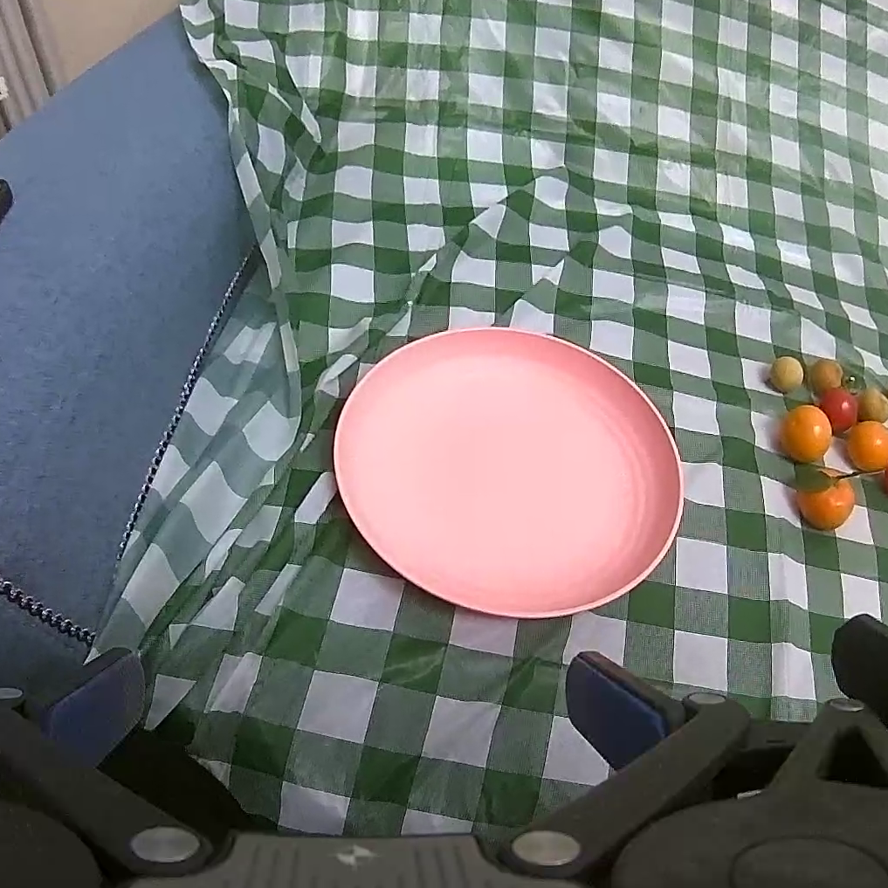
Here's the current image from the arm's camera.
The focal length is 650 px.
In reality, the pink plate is 0.196 metres wide.
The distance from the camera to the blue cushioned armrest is 0.238 metres.
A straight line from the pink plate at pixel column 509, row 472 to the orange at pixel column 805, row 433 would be 0.209 metres long.
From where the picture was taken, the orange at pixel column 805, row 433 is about 0.352 metres away.
